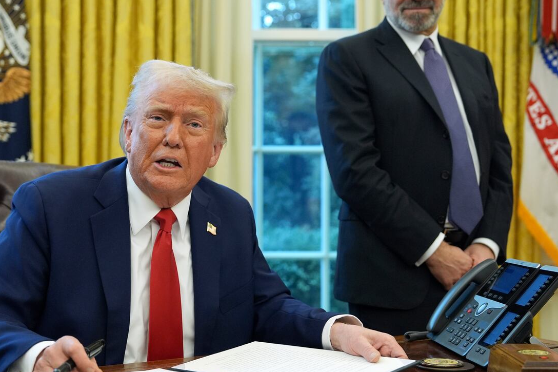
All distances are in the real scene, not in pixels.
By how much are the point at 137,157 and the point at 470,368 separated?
2.75ft

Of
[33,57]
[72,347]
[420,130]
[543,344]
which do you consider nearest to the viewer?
[72,347]

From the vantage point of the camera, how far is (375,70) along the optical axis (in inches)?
100

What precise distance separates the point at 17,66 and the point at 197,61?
33.8 inches

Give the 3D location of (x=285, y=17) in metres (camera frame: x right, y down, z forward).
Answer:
(0.03, -0.87, 3.98)

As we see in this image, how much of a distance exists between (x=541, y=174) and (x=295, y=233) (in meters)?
1.24

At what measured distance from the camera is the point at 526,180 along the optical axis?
375cm

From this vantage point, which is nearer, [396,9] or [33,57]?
[396,9]

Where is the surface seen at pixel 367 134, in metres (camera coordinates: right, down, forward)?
(0.28, -0.17, 2.48)

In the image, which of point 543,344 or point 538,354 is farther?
point 543,344

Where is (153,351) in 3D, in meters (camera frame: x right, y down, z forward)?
(-0.27, 0.35, 1.63)

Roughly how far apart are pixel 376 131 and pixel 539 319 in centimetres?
191

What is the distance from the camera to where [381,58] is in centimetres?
259

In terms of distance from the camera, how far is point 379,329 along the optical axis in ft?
8.07

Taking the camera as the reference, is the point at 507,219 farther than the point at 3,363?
Yes

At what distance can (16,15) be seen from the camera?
3257mm

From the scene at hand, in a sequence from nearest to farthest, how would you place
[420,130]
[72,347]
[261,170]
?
[72,347] < [420,130] < [261,170]

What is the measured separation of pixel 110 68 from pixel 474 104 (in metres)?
1.67

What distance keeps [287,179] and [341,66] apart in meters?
1.51

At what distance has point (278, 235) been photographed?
4017 millimetres

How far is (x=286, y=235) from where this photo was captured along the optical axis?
402 centimetres

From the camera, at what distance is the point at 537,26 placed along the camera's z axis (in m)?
3.71

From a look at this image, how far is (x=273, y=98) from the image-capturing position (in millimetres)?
3996
